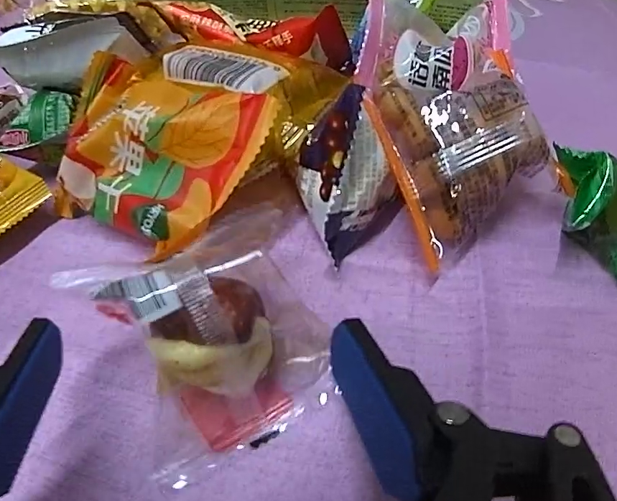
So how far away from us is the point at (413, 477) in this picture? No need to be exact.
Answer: about 72 mm
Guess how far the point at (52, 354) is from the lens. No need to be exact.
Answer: about 96 mm
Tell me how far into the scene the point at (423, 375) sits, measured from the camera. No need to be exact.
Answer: about 129 mm
